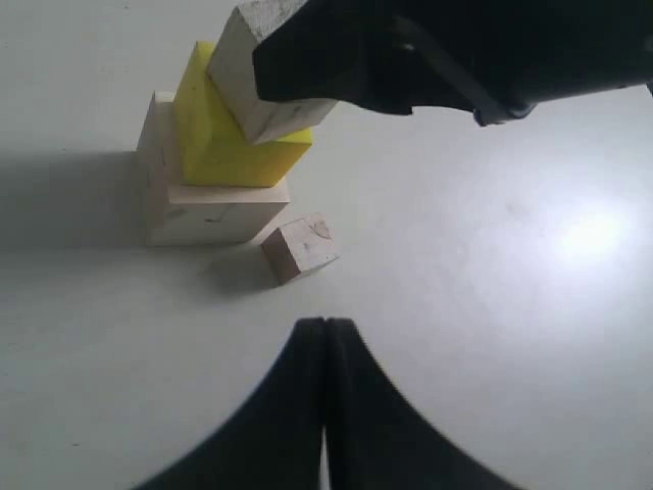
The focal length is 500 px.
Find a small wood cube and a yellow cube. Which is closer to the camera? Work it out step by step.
Small wood cube: at (300, 247), depth: about 37.7 cm
Yellow cube: at (218, 157), depth: about 28.4 cm
Comparison: 28.4 < 37.7
Closer: yellow cube
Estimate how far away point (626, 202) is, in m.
0.675
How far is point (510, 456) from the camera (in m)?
0.439
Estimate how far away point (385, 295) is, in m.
0.444
